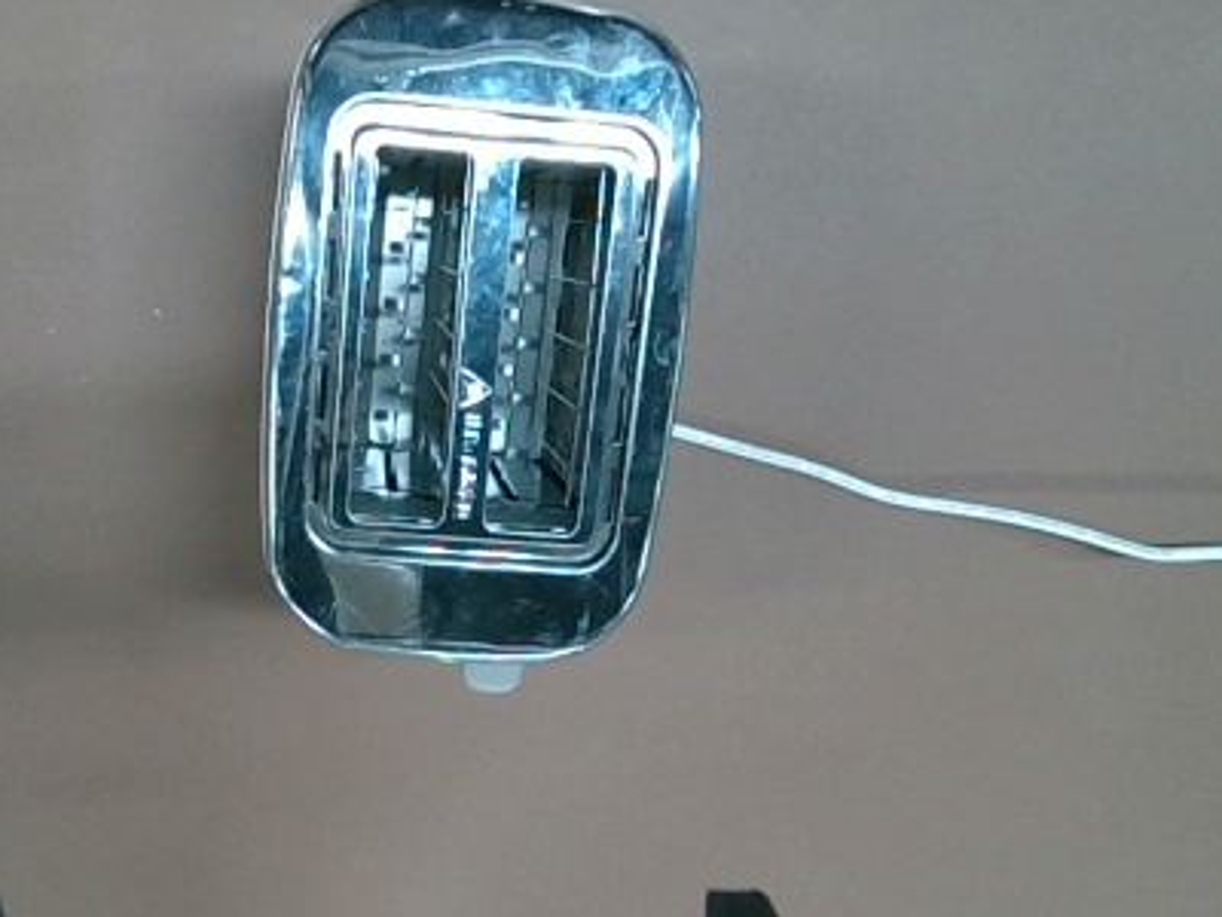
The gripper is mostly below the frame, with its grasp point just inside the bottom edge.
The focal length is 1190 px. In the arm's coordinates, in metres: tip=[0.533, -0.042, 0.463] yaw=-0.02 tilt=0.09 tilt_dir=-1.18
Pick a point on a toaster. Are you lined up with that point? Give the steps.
Toaster: pixel (487, 359)
Going straight down, the gripper lands at: (372, 457)
Error right in the picture ≈ 0.044 m
Error up in the picture ≈ 0.049 m
Picture right, in the arm's axes = (cos(yaw), sin(yaw)) = (cos(-0.02), sin(-0.02)) = (1.000, -0.020)
Picture up, in the arm's axes = (-sin(yaw), cos(yaw)) = (0.020, 1.000)
Move = error right * picture right + error up * picture up = 0.044 * (1.000, -0.020) + 0.049 * (0.020, 1.000) = (0.045, 0.048) m
Target = tip + move = (0.533, -0.042) + (0.045, 0.048) = (0.578, 0.006) m
Length of the move = sqrt(0.045^2 + 0.048^2) = 0.066 m
Lined up (within 0.02 m)? 0.066 >= 0.02, so no
